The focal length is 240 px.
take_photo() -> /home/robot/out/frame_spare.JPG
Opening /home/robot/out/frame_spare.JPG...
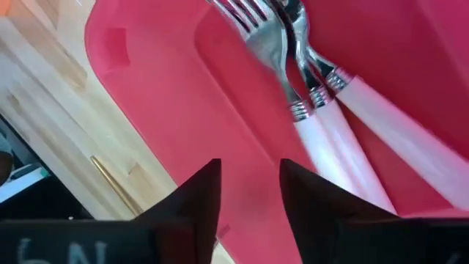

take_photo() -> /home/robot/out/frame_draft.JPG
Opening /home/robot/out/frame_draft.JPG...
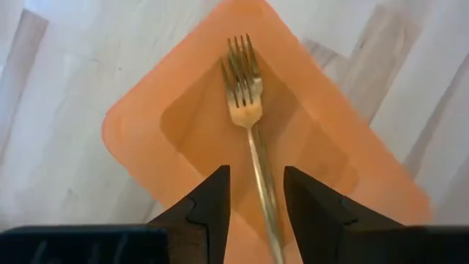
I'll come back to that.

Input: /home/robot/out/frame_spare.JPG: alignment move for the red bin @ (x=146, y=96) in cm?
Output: left: 5.6 centimeters; up: 2.8 centimeters
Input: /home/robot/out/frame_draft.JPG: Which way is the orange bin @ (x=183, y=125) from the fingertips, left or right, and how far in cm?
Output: left: 5.6 centimeters
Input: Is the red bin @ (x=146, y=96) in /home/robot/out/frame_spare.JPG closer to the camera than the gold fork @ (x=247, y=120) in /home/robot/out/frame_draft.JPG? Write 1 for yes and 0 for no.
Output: 1
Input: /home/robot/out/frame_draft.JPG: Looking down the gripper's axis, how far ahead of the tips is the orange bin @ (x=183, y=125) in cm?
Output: approx. 10.0 centimeters
